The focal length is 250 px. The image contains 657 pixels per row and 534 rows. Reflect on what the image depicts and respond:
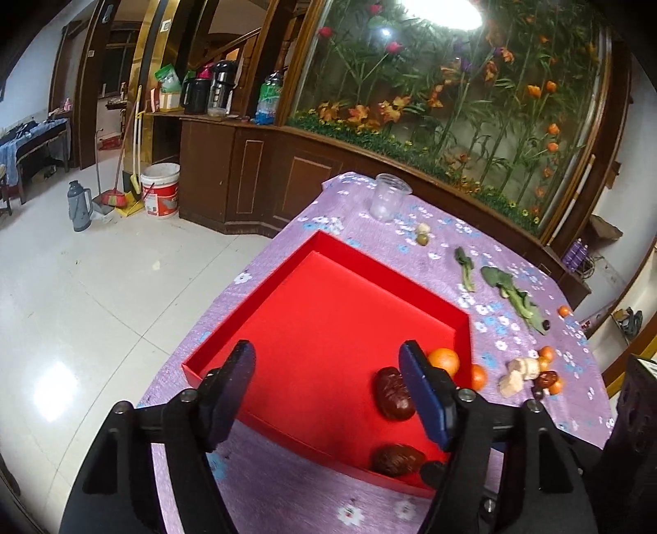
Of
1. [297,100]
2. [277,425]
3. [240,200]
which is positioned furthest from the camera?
[240,200]

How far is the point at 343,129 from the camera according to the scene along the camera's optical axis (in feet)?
3.970

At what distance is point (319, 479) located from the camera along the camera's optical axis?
0.472ft

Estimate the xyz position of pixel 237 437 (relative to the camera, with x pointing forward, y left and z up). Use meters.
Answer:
(0.151, 0.066, -0.118)

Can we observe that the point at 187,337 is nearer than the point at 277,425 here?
No

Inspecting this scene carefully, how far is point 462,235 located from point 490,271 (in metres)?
0.162

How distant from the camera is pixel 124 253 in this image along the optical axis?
3.805ft

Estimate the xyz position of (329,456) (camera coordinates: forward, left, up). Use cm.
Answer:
(12.8, -0.1, -11.2)

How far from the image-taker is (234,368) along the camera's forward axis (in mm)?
99

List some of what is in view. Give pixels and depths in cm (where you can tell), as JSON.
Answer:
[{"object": "clear plastic cup", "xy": [388, 201]}, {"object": "red tray", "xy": [329, 247], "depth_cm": 32.5}]

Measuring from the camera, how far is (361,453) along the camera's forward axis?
16.4cm

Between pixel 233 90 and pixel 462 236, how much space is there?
1.531 meters

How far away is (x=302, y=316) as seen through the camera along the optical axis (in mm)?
251

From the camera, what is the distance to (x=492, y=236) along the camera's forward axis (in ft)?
4.206

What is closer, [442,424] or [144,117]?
[442,424]

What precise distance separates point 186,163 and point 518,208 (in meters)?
2.103

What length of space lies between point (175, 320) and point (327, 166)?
3.644ft

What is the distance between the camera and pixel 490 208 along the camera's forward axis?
122.3 centimetres
